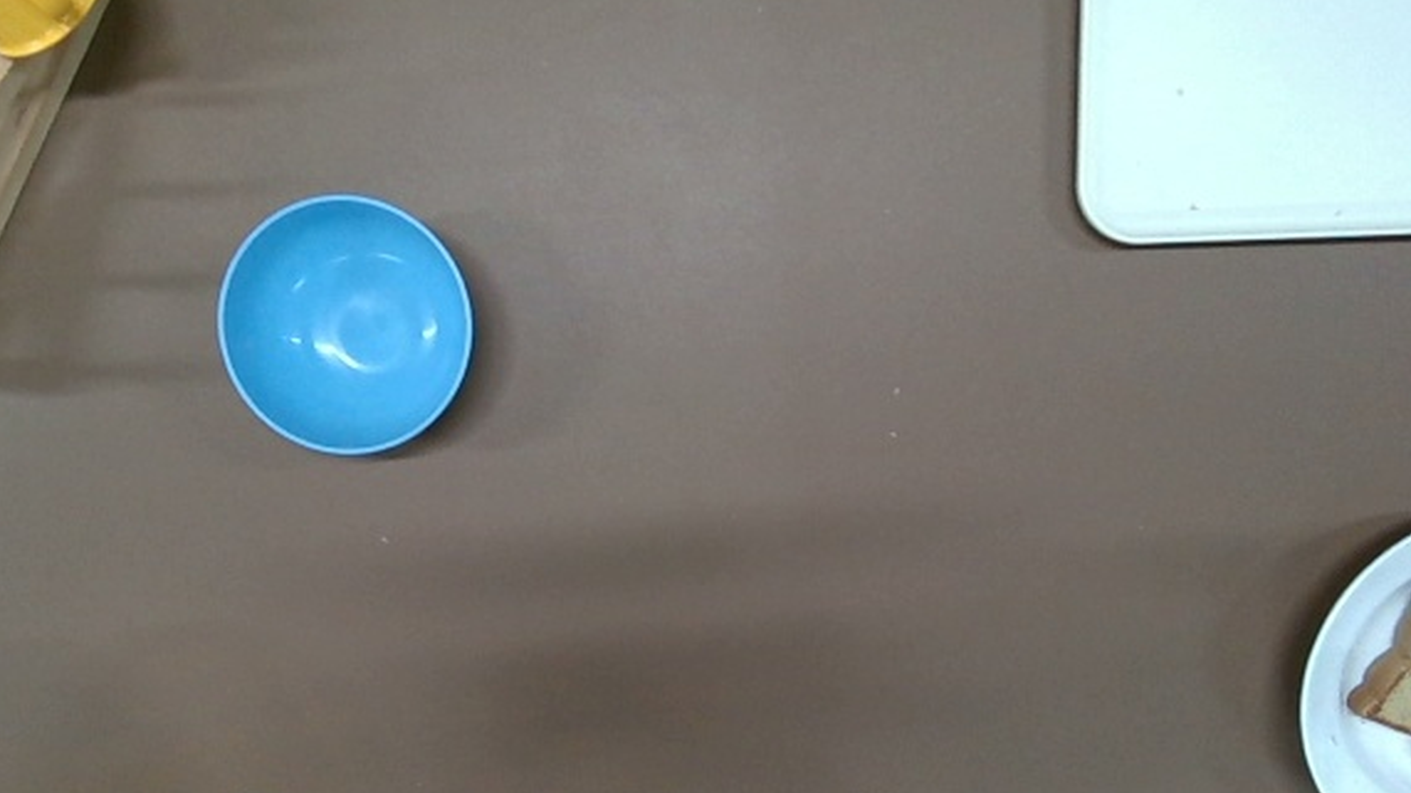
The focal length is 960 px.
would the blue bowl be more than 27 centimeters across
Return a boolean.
false
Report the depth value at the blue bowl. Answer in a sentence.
The distance between the lens and the blue bowl is 53.7 centimeters.
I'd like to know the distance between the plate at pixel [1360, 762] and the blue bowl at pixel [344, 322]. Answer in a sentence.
The vector from the plate at pixel [1360, 762] to the blue bowl at pixel [344, 322] has a length of 63.4 centimeters.
